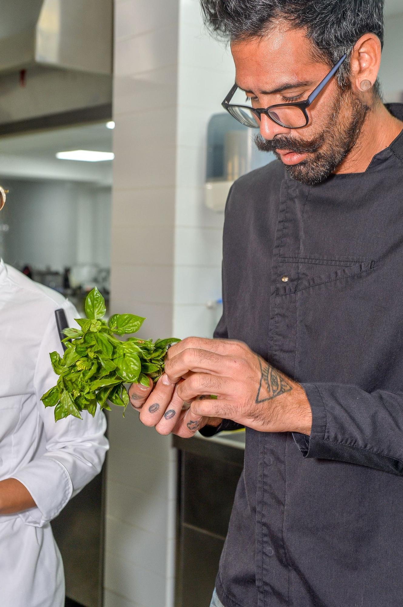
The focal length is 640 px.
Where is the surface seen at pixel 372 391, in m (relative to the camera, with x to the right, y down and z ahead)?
(0.27, 0.14, 1.00)

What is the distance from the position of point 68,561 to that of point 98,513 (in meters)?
0.20

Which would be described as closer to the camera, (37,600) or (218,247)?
(37,600)

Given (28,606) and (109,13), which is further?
(109,13)

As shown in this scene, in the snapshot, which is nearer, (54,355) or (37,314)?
(54,355)

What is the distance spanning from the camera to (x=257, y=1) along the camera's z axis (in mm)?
979

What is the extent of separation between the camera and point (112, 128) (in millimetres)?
2701

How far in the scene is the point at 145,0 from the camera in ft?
7.36

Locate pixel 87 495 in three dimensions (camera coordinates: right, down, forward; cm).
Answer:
(-43, 71, 239)

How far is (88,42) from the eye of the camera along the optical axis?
255 cm

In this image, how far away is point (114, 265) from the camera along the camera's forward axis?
7.97ft

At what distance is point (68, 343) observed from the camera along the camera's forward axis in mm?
1002

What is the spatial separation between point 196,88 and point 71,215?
1.43m

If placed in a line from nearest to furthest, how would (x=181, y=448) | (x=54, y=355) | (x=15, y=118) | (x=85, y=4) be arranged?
1. (x=54, y=355)
2. (x=181, y=448)
3. (x=85, y=4)
4. (x=15, y=118)

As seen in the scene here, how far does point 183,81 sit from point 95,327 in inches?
55.4

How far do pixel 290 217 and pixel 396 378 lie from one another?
34cm

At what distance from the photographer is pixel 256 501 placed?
43.3 inches

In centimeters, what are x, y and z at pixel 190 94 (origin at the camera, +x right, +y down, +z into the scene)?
(-4, -70, 216)

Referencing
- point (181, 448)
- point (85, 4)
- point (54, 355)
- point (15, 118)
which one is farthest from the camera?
point (15, 118)

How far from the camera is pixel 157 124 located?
2.22 metres

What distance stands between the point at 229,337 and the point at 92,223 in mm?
2143

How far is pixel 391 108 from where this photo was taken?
44.1 inches

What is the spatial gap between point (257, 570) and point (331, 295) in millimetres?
471
